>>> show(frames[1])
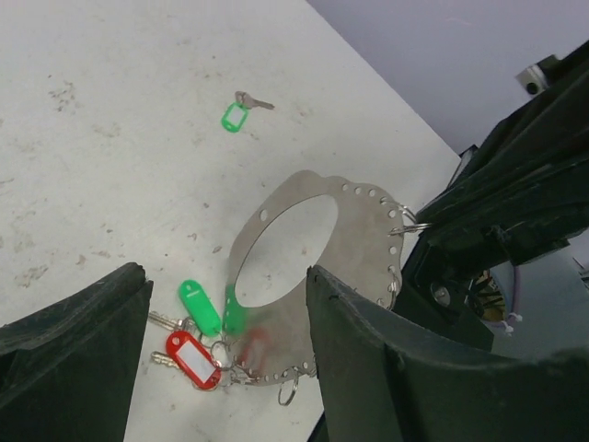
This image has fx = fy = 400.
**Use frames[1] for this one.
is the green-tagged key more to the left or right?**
left

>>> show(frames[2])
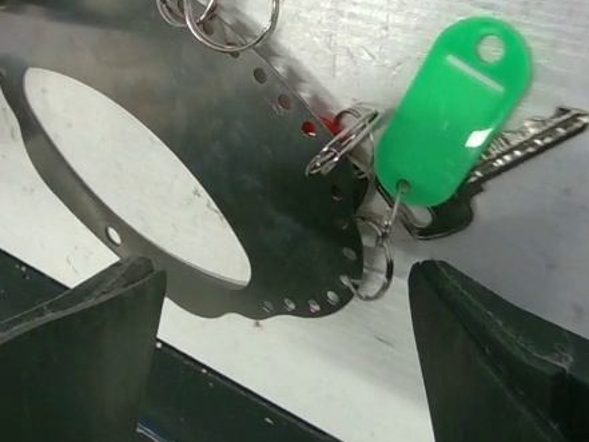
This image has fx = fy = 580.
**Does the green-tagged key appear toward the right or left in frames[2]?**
right

